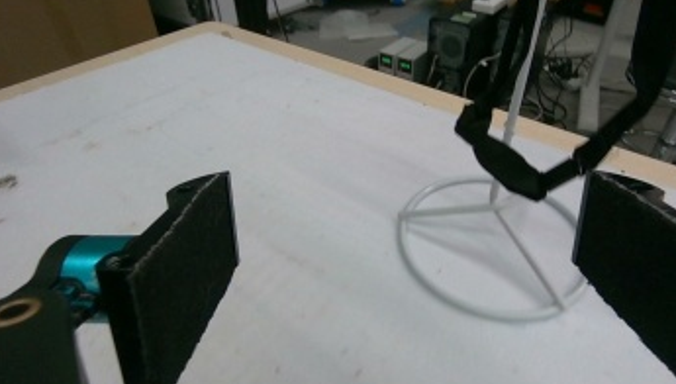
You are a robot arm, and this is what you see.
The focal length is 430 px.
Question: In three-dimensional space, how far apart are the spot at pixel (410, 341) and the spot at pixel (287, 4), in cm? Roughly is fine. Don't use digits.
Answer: Two hundred seventy-one centimetres.

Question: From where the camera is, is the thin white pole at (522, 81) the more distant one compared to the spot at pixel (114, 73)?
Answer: No.

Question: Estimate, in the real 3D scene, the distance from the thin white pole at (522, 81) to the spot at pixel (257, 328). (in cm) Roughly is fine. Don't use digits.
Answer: Twenty-one centimetres.

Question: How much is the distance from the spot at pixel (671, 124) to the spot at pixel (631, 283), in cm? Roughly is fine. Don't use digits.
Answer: One hundred forty-six centimetres.

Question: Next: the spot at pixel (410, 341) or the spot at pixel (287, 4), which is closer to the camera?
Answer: The spot at pixel (410, 341).

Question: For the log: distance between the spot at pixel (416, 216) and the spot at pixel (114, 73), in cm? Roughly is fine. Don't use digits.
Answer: Forty-six centimetres.

